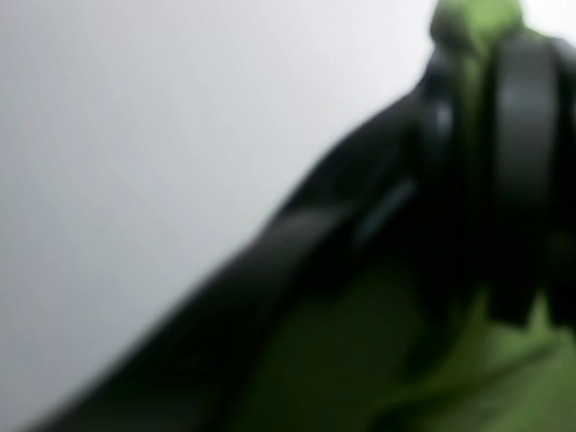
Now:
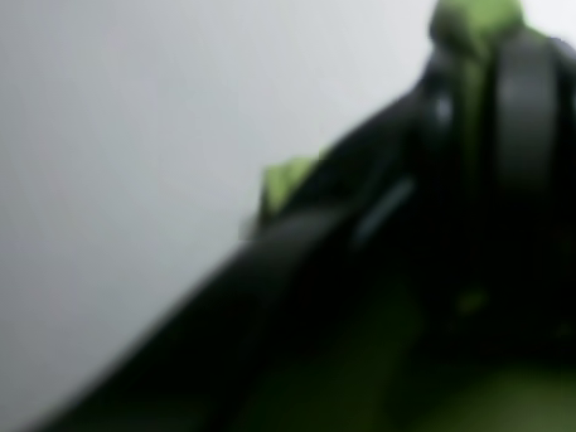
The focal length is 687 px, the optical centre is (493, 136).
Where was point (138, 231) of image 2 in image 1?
out of view
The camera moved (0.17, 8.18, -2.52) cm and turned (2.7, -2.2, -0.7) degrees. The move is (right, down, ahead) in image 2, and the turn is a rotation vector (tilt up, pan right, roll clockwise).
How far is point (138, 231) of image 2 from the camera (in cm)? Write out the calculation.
Same point in image 1: out of view, so can't triangulate
Estimated depth ≈ 21.1 cm
